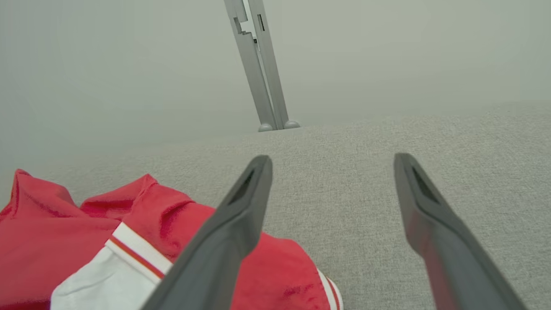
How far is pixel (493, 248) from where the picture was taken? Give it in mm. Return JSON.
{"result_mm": 216}
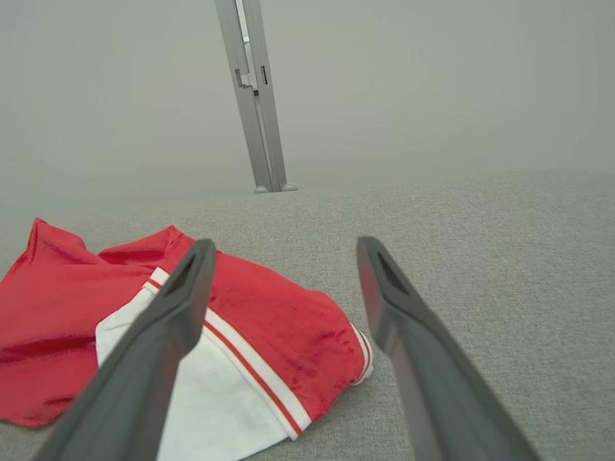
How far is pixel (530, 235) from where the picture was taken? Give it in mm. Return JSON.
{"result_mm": 363}
